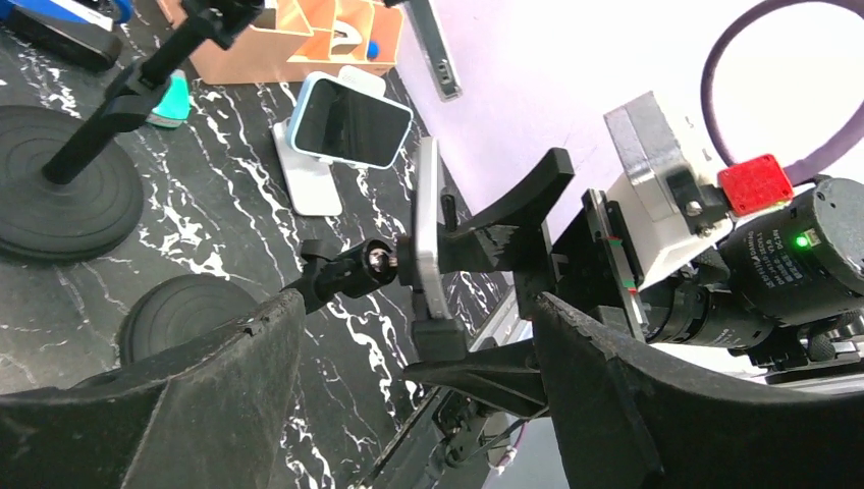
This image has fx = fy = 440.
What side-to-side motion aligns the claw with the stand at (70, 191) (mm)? 235 millimetres left to line up with the stand at (70, 191).
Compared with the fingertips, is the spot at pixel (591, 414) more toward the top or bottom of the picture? The spot at pixel (591, 414) is closer to the bottom edge than the fingertips.
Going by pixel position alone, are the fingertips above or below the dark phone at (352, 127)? In the camera image, the fingertips are below the dark phone at (352, 127).
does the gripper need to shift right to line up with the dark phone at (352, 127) no
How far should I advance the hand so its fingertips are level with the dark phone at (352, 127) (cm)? Around 29.5 centimetres to go.
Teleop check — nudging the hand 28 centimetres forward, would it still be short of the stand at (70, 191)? no
